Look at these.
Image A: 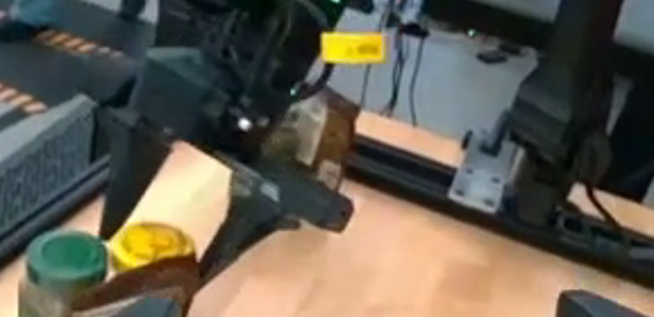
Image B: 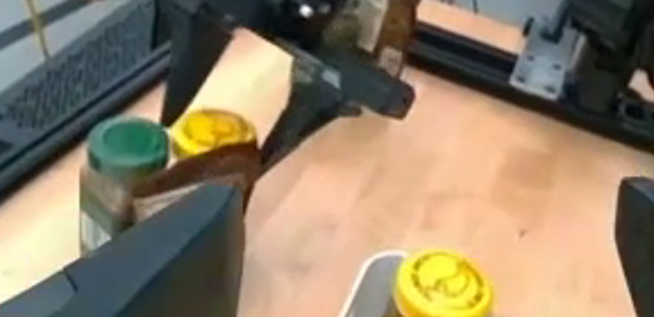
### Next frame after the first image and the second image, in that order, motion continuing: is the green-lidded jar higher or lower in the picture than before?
higher

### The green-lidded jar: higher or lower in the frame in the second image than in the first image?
higher

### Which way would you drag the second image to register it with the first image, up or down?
down

